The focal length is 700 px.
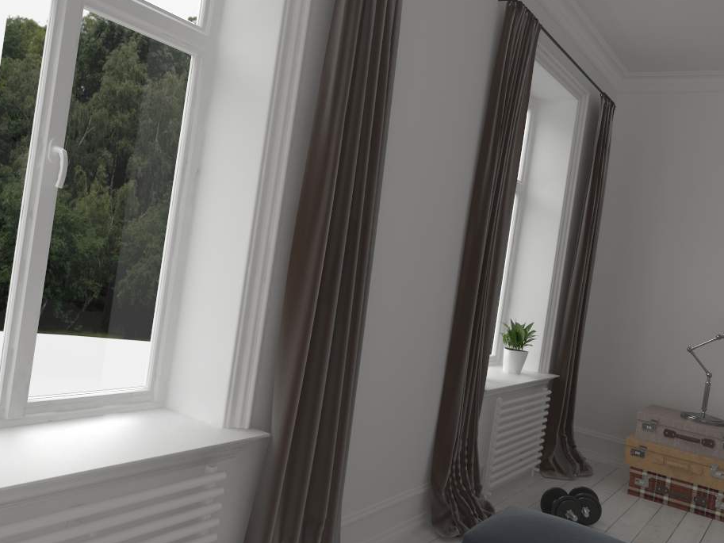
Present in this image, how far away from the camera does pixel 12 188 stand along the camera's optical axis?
194cm

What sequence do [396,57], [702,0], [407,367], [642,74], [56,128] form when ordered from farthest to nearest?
[642,74] > [702,0] > [407,367] > [396,57] > [56,128]

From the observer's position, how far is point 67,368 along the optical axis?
7.10 feet

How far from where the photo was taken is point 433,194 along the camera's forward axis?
3.26 meters

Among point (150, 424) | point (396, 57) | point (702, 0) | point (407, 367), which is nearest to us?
point (150, 424)

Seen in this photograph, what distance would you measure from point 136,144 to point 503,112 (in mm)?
2034

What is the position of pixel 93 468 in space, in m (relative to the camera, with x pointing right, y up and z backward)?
(-0.67, -0.50, -1.76)

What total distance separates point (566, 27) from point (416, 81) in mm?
1886

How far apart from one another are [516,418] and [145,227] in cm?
307

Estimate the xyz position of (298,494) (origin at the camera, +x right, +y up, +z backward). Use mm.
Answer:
(-216, -757, -2397)

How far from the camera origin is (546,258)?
499 centimetres

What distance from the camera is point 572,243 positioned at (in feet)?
16.9

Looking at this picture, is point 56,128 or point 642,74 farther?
point 642,74

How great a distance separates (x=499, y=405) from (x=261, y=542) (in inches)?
82.9

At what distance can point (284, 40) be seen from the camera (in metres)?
2.30

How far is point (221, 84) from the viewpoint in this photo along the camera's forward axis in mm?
2421

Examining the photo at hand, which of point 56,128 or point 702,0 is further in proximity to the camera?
point 702,0

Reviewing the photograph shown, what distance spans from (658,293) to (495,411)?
204 centimetres

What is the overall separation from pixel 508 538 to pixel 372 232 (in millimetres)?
1199

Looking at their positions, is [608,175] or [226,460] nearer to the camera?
[226,460]

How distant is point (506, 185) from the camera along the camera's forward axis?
377cm

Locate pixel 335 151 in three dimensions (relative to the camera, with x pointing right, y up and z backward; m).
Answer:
(-0.09, 0.40, -2.34)

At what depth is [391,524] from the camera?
3326mm
